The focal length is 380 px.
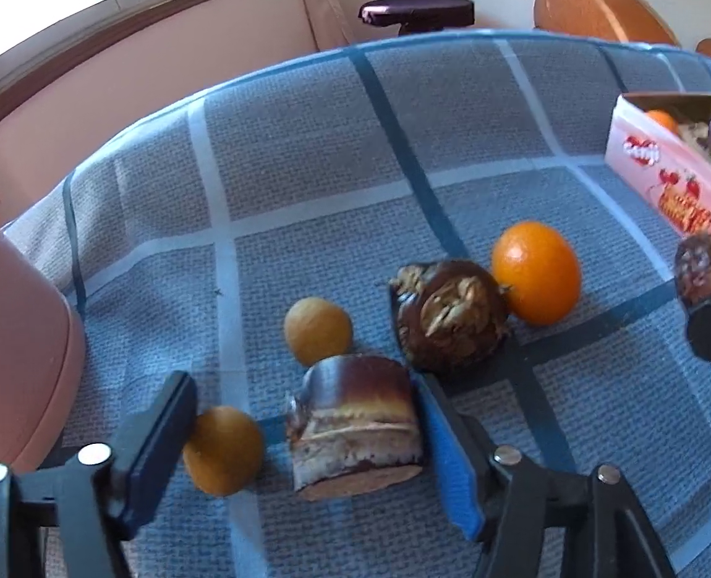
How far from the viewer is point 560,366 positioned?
126mm

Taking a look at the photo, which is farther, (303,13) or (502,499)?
(303,13)

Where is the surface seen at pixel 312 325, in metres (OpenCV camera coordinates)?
(-0.015, 0.013, 0.130)

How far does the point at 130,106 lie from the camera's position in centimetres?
87.5

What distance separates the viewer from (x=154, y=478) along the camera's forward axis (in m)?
0.070

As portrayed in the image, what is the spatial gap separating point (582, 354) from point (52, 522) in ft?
0.569

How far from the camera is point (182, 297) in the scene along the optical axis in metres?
0.162

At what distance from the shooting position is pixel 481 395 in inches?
4.91

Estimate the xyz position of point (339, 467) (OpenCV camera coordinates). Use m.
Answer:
(-0.003, 0.043, 0.085)

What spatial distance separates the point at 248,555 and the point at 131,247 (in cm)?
16.6

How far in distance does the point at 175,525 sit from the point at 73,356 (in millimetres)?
106

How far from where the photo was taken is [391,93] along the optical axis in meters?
0.199

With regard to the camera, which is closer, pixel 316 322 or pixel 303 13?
pixel 316 322

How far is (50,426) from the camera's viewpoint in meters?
0.123

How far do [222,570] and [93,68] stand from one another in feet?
3.727

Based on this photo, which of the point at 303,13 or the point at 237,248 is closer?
the point at 237,248

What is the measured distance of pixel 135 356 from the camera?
5.97 inches

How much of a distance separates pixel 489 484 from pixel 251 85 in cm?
22.6

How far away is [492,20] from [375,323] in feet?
8.125

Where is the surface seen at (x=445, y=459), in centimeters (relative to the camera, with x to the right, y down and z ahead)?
(2.4, 4.2, 8.6)

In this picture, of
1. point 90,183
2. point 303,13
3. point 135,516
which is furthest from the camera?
point 303,13

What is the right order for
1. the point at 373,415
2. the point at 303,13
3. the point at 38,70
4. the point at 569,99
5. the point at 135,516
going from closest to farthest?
1. the point at 135,516
2. the point at 373,415
3. the point at 569,99
4. the point at 38,70
5. the point at 303,13

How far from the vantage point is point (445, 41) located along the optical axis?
207mm
